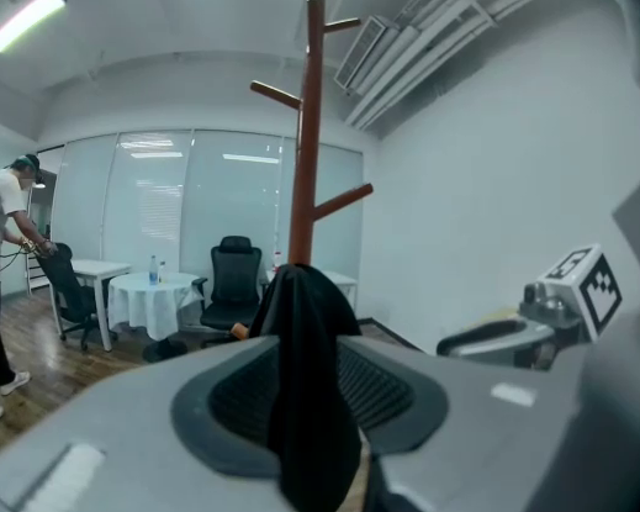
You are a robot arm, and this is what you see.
the spot at (419, 265) z distance from camera	1.90 meters
distance from camera to the spot at (402, 151)	2.09 meters
estimated depth of the spot at (393, 259)	2.28 meters
d(the spot at (165, 168), the spot at (402, 151))	2.87 meters
viewer distance to the spot at (385, 179)	2.43 meters
the spot at (165, 168) depth (from camera)	1.58 meters
direct distance the spot at (213, 143)–the spot at (393, 259)	2.60 meters
